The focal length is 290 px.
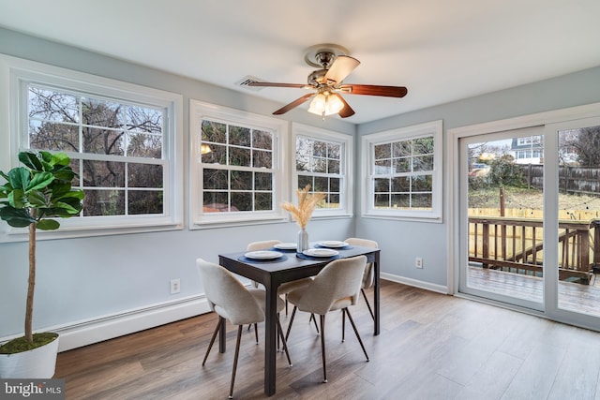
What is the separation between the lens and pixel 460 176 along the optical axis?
368cm

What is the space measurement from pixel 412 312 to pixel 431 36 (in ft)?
8.64

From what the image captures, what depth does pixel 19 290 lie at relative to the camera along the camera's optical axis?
220 centimetres

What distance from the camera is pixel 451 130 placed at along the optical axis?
144 inches

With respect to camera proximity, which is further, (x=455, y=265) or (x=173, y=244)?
(x=455, y=265)

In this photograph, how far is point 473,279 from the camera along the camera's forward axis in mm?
3633

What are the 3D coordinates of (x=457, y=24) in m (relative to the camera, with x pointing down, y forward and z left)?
(-1.23, 2.02, -1.11)

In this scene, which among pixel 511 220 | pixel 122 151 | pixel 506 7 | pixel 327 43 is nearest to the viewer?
pixel 506 7

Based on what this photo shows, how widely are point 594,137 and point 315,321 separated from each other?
316 centimetres

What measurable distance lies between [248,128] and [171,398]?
8.99 feet

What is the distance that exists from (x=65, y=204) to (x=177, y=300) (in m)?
1.46

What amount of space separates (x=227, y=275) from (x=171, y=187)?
158cm

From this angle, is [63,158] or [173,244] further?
[173,244]

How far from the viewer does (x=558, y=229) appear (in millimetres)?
2906

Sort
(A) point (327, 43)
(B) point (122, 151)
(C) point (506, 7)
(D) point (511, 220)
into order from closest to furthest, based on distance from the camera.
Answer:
(C) point (506, 7)
(A) point (327, 43)
(B) point (122, 151)
(D) point (511, 220)

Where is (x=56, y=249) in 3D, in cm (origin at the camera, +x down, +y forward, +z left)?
(40, 234, 197)

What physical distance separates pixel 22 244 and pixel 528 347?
411cm

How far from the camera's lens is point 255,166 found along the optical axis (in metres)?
3.60

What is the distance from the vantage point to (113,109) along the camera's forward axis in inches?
105

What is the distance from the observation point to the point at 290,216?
3838 mm

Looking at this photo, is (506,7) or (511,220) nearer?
(506,7)

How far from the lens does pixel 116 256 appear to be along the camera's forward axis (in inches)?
102

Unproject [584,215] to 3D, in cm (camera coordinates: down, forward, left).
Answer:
(15, 280, -276)
